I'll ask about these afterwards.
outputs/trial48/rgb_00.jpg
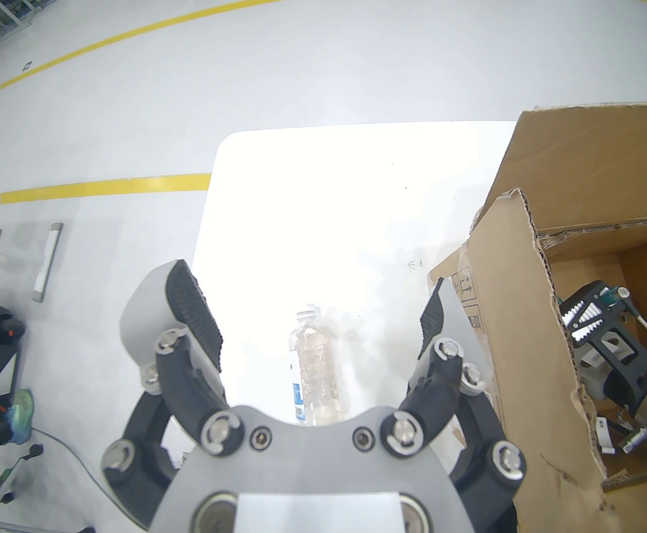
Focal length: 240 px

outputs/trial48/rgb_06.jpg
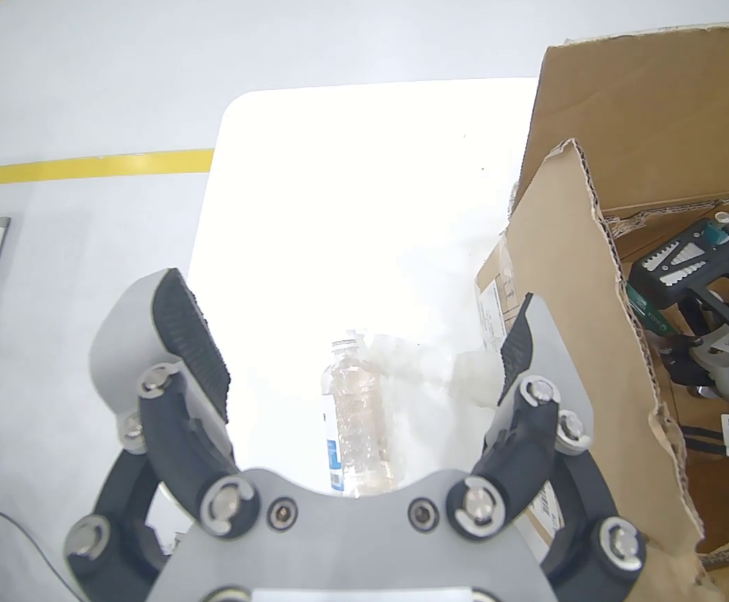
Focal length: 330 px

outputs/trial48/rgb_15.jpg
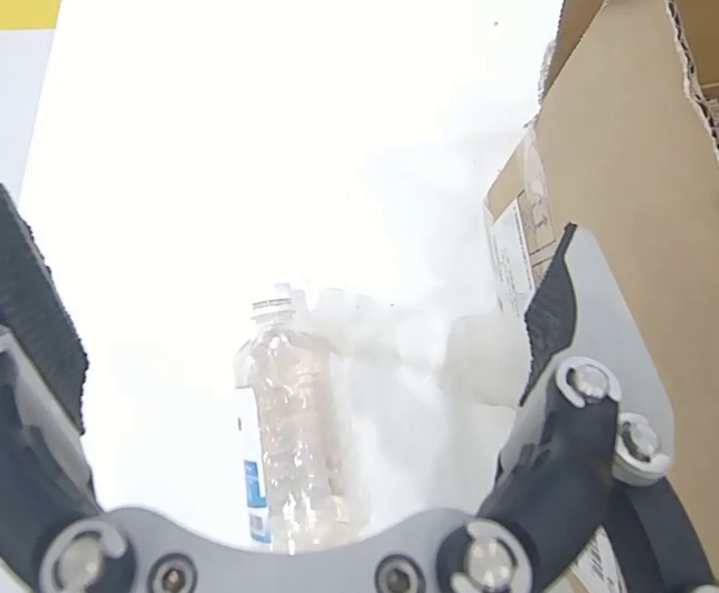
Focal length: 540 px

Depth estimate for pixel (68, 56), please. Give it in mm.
425

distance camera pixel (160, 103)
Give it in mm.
418

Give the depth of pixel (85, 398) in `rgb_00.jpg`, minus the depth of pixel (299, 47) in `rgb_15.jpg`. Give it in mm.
675

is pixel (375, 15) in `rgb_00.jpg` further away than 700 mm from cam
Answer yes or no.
yes

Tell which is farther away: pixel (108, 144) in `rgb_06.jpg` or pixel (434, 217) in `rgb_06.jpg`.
pixel (108, 144) in `rgb_06.jpg`

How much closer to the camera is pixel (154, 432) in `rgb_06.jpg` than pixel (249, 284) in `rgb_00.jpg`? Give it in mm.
356

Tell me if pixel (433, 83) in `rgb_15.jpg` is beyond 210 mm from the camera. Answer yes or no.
yes

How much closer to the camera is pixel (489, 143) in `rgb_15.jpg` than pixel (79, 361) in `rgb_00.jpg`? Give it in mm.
737

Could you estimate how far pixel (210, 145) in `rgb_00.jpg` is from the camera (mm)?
1297

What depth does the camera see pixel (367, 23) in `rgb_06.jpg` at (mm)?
1205

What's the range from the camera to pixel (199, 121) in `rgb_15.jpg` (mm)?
415

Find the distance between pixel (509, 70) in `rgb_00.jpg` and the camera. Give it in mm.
1110

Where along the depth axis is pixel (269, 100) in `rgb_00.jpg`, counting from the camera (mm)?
1300

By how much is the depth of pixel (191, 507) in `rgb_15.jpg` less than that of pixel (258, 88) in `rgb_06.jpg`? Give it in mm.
825

